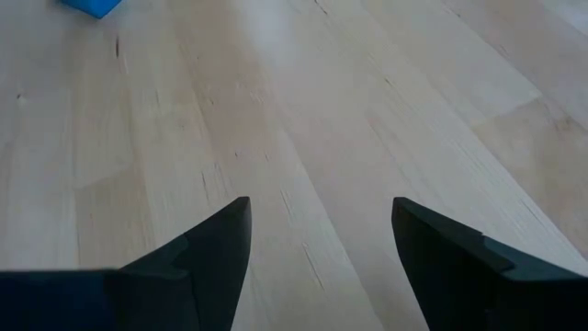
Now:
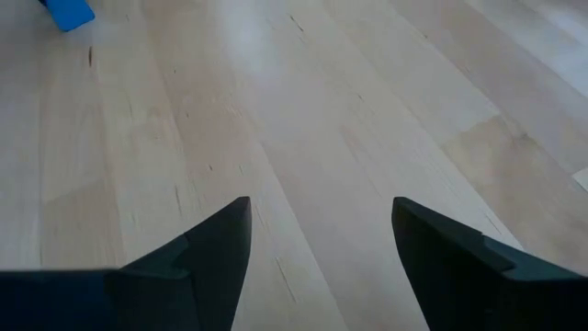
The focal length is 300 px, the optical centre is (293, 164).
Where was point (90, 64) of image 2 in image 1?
[117, 54]
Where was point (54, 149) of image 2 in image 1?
[86, 138]
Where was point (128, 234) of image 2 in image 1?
[157, 220]
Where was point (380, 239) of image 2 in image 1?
hidden
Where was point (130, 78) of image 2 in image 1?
[155, 68]
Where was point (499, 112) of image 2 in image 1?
[539, 94]
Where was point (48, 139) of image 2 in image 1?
[80, 128]
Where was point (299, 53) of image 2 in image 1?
[324, 38]
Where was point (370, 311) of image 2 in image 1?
[400, 299]
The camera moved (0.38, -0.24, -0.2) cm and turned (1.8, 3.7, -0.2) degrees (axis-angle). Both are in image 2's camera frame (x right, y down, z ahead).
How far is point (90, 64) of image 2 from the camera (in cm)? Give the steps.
In image 1: (117, 54)
Lens distortion: small
Without the rotation = (117, 54) rotated by (-1.8, -3.7, 0.2) degrees = (92, 60)
Shift in y = 60 - 64 = -4 px, too small to triangulate
Depth ≈ 23.9 cm
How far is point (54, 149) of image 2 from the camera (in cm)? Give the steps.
In image 1: (86, 138)
Lens distortion: small
Without the rotation = (86, 138) rotated by (-1.8, -3.7, 0.2) degrees = (57, 146)
Shift in x = 57 - 54 = 3 px, too small to triangulate
Depth ≈ 20.1 cm
